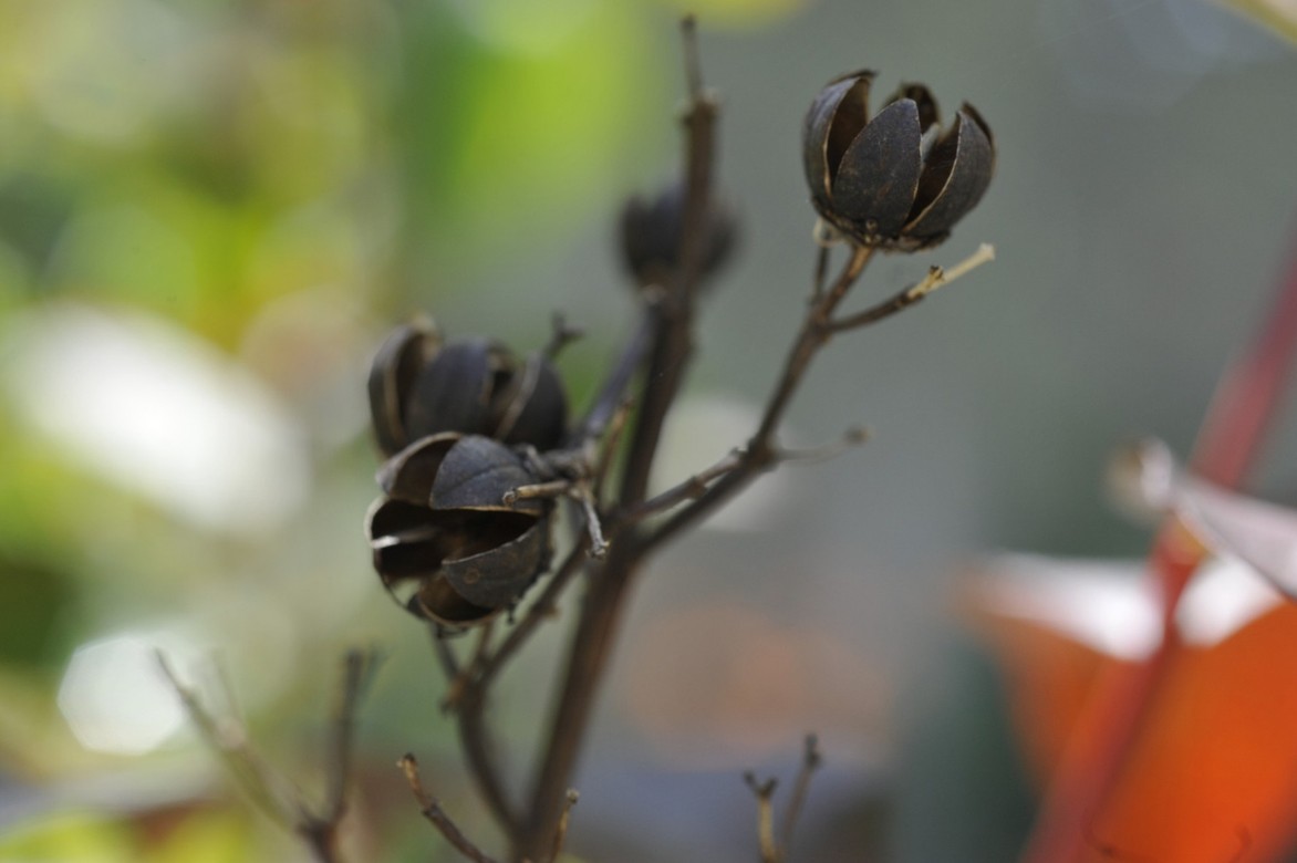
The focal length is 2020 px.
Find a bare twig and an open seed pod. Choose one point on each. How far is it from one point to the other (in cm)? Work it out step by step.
Bare twig: pixel (774, 407), depth: about 11.9 cm
Open seed pod: pixel (463, 391), depth: about 12.1 cm
Gap in the image plane: about 1.8 cm
Depth gap = 12.1 - 11.9 = 0.2 cm
Straight-line distance = sqrt(gap in the image plane^2 + depth gap^2) = sqrt(1.8^2 + 0.2^2) = 1.8 cm
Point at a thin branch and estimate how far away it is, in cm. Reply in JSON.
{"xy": [637, 471], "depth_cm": 12.6}
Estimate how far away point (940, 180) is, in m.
0.114
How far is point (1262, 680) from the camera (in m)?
0.154
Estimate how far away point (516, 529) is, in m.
0.116
